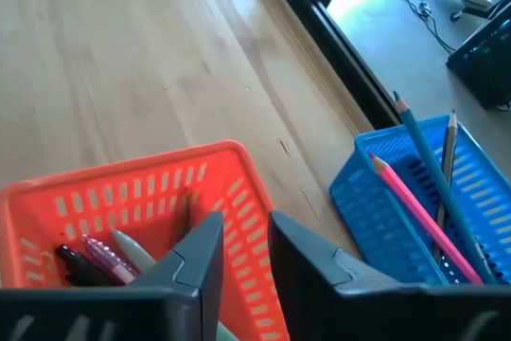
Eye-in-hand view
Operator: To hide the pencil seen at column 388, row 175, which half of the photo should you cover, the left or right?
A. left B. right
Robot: B. right
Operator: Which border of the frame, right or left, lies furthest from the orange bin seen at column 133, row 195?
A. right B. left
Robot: A. right
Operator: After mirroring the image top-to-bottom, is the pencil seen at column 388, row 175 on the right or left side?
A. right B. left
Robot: A. right
